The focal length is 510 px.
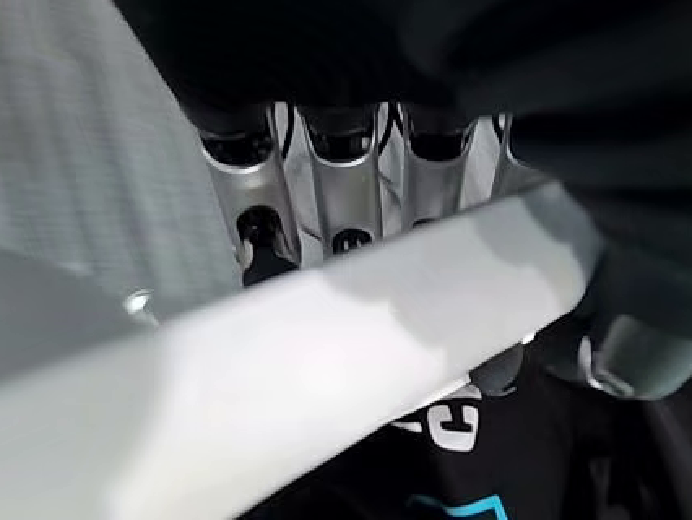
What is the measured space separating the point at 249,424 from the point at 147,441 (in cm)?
1.3

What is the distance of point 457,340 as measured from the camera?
0.281 ft

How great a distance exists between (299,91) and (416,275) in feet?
0.11

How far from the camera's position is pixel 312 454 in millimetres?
76

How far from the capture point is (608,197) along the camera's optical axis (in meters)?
0.06

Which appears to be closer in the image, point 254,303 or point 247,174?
point 254,303

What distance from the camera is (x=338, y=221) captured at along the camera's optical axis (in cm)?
15.0

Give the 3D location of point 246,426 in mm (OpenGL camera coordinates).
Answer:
(-14, -23, -70)

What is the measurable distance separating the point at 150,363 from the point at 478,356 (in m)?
0.05

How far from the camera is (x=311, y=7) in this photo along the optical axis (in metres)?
0.07

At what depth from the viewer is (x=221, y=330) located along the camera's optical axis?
0.07 meters

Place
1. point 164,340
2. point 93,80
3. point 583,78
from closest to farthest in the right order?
point 583,78
point 164,340
point 93,80

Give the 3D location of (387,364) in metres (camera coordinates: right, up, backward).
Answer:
(0.007, -0.017, -0.080)

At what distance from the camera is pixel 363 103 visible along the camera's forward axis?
81mm

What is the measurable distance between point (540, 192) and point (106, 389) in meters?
0.07

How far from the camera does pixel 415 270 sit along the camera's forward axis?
81mm

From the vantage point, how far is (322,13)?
0.213 feet

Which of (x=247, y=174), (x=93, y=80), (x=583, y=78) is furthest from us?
(x=93, y=80)

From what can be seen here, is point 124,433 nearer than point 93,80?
Yes

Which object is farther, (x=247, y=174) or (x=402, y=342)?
(x=247, y=174)

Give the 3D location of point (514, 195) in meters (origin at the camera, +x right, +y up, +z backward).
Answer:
(0.030, 0.011, -0.090)
